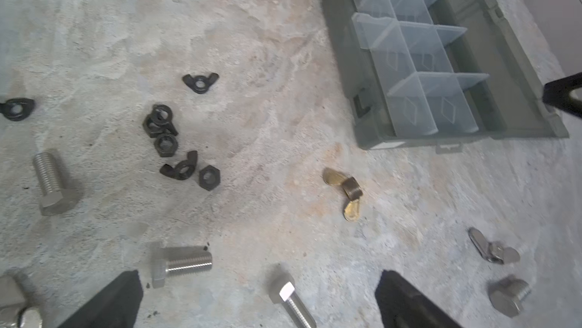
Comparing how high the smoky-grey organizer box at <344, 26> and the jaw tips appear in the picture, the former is higher.
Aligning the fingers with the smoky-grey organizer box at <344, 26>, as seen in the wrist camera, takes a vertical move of 59 mm up.
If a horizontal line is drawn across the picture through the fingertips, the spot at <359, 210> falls above it.
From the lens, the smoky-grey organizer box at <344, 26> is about 332 mm away.
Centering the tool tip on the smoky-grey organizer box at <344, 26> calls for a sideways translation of 115 mm right.
